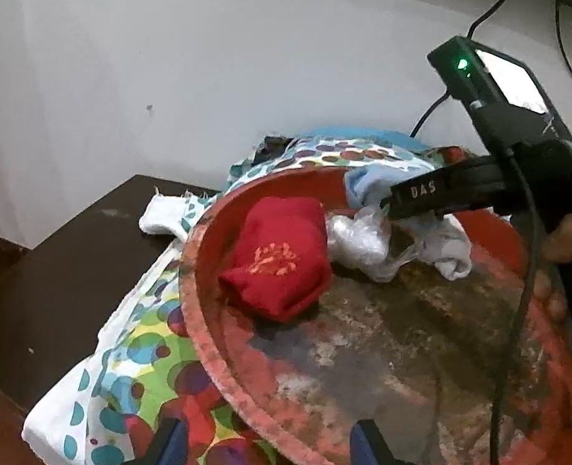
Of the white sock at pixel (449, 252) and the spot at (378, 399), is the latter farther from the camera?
No
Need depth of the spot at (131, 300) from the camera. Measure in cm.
43.0
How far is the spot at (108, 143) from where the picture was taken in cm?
72.2
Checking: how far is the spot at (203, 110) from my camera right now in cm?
61.9
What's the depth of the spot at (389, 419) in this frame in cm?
18.6
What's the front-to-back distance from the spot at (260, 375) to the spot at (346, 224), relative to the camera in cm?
7.9
